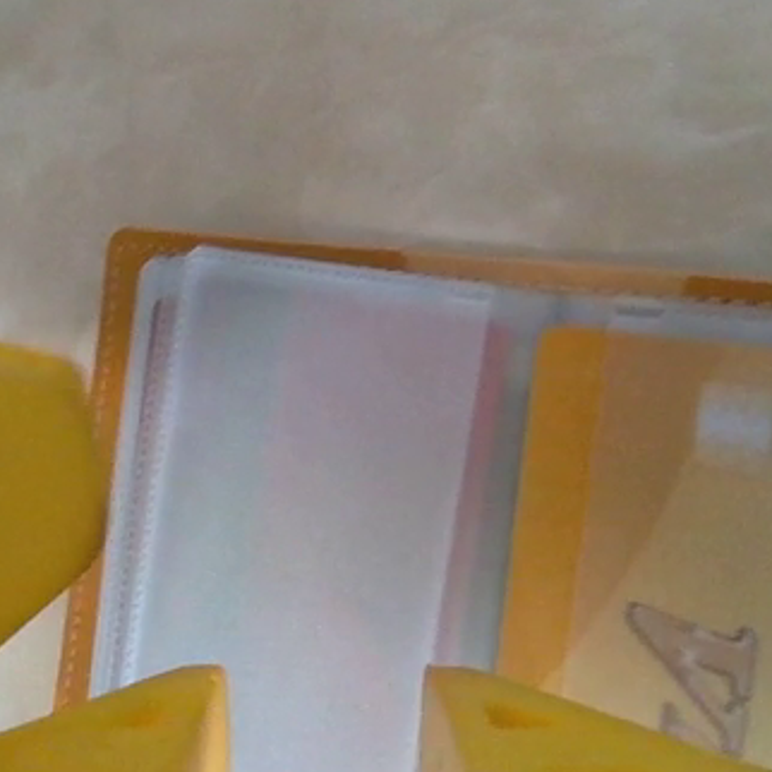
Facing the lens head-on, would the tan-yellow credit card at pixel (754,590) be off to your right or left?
left
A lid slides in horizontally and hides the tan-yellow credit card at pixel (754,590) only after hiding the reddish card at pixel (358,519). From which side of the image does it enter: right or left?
left
